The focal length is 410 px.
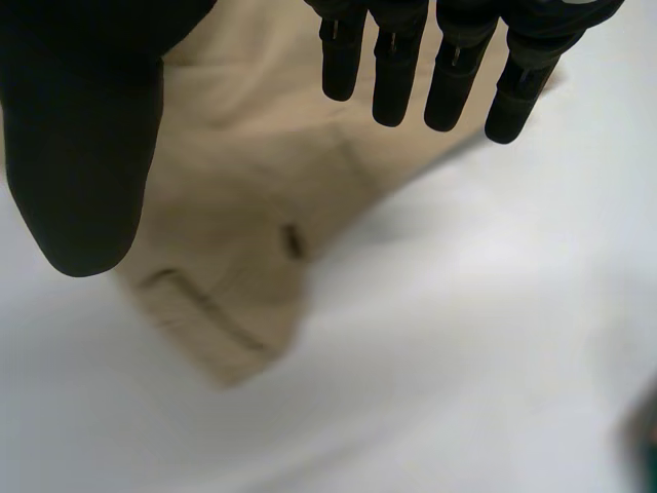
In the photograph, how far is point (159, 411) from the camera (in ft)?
0.70

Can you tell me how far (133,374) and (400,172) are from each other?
0.682 feet

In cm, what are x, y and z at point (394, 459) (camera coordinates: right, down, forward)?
(3.9, 12.2, 22.6)

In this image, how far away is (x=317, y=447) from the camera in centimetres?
21.1

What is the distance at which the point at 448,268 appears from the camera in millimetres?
279

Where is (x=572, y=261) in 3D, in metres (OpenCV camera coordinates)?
(0.208, 0.015, 0.337)

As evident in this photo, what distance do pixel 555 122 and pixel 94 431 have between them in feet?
1.42

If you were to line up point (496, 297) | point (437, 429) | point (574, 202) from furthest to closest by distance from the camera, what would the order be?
point (574, 202) → point (496, 297) → point (437, 429)

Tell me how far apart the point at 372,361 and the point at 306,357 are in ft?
0.13

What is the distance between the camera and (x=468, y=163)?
314 mm

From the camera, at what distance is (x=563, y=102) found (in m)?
0.40

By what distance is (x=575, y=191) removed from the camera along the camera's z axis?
1.196ft

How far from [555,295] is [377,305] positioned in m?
0.17

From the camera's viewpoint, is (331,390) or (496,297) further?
(496,297)

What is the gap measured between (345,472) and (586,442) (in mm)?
197

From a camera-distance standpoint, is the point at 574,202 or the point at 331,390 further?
the point at 574,202

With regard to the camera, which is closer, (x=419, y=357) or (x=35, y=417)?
(x=35, y=417)

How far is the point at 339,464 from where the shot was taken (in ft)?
0.70

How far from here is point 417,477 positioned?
0.753ft

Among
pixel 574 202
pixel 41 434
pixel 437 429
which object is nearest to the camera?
pixel 41 434

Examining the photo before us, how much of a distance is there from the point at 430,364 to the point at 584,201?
0.770 feet

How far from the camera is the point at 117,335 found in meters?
0.22

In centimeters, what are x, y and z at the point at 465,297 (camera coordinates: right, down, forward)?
(9.7, 3.7, 27.9)
